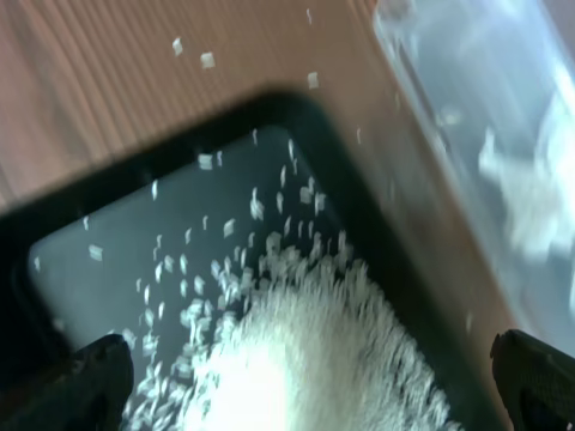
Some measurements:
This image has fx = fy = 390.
Where along the depth axis is the point at column 427, row 271, counting from the camera, in cm? Roughly is fine. Number only.
25
What's the range from the camera to the point at column 83, row 404, in cm? Roughly is fine. Number only.
8
Looking at this photo, would you say the point at column 512, row 347 is nearer to the camera than the point at column 514, row 66? Reply YES or NO.
YES
Where along the depth axis is the point at column 162, row 189, counting from the camera, in cm? Roughly is fine. Number only.
22
I'm wondering how far the point at column 83, row 404 is from the point at column 512, row 347. Give it in cm. Roughly is fine. Number only.
9
Give the depth of the point at column 167, row 155 relative to the camera. Give it in cm. Roughly is fine. Number only.
23
What is the depth value of the point at column 550, row 283, in cm? Roughly is fine. Number only.
26
